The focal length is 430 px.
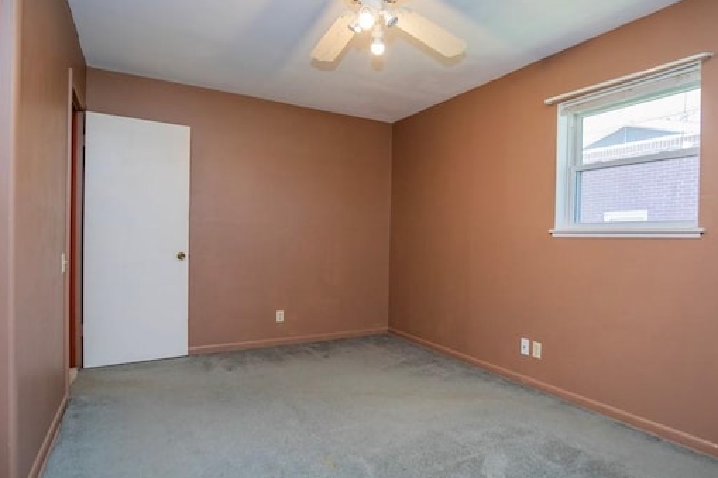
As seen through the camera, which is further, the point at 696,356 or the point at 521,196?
the point at 521,196

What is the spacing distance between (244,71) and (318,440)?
9.35 ft

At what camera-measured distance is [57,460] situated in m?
2.15

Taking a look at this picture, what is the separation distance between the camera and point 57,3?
95.1 inches

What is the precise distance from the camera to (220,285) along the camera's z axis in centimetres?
415

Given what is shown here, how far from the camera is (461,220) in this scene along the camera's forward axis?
154 inches

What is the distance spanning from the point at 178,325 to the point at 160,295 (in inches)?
12.2

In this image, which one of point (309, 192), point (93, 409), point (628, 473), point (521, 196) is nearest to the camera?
point (628, 473)

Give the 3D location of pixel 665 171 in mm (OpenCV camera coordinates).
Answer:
(1801, -398, 2444)

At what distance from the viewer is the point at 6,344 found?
1.64m

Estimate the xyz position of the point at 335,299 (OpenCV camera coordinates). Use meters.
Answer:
(-0.24, 0.65, 4.69)

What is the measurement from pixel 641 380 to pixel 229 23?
3.33m

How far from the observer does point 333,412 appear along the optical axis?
8.94ft

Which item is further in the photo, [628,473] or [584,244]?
[584,244]

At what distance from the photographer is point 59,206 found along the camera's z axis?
2.61 m

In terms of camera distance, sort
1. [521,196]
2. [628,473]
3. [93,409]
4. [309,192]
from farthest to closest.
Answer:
[309,192] → [521,196] → [93,409] → [628,473]

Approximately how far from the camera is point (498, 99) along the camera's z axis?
3522 millimetres

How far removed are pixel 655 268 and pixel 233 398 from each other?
2770 mm

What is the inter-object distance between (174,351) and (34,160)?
7.77 feet

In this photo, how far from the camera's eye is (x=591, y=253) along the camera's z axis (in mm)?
2764

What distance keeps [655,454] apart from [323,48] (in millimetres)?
2750

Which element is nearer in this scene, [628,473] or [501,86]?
[628,473]

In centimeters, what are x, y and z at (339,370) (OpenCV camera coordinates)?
(-15, 108, 359)
